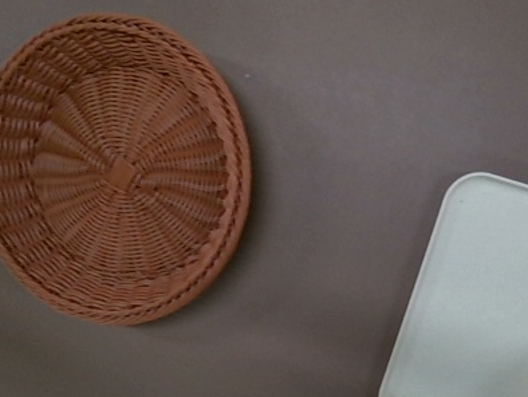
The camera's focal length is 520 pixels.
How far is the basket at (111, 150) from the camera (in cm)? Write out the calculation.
Real size ≈ 29.0 cm
Edges: (111, 15), (111, 322)
Apparent size = 322 - 15 = 307 px
Distance from the camera = focal length * real size / apparent size = 520 * 29.0 / 307 = 49.1 cm
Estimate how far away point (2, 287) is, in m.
0.591
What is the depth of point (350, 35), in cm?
49.6
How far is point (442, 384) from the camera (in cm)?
51.9
